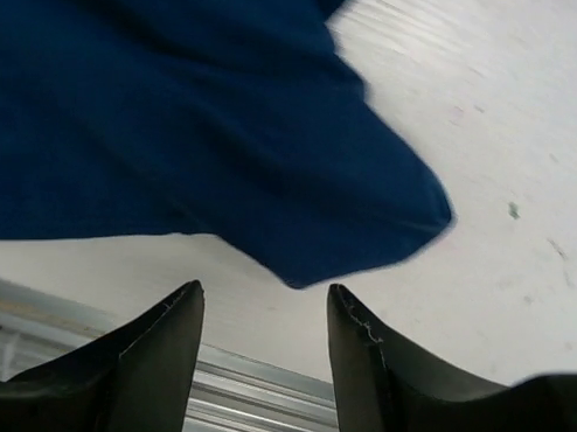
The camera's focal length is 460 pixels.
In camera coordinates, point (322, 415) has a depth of 31.4 cm.
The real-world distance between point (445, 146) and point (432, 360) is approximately 18.4 cm.
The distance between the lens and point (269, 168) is 24.0 cm.
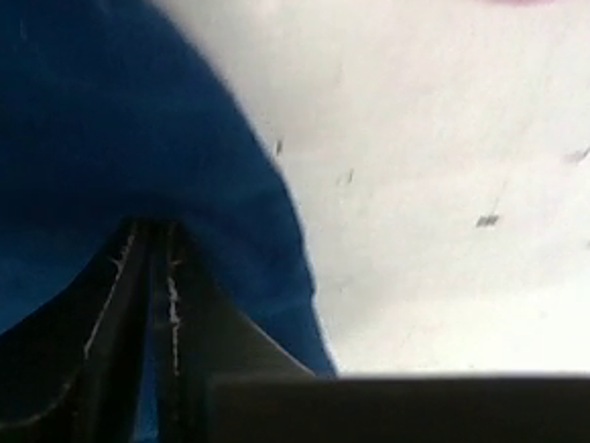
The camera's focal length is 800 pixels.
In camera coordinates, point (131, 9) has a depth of 12.1 cm.
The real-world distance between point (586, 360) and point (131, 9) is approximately 15.4 cm.
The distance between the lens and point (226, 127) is 14.1 cm.
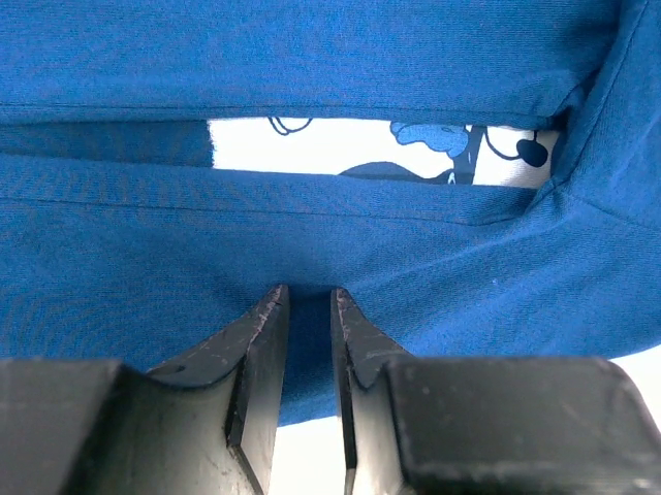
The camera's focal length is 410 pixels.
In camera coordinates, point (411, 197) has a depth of 14.6 cm.
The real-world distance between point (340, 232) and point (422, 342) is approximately 5.2 cm.
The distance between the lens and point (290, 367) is 14.9 cm.
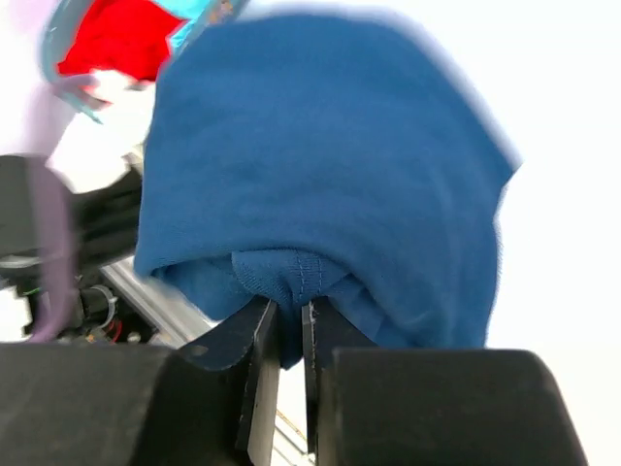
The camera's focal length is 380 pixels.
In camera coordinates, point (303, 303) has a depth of 11.7 cm.
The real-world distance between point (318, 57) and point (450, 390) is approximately 15.7 cm.
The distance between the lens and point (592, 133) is 42.6 cm.
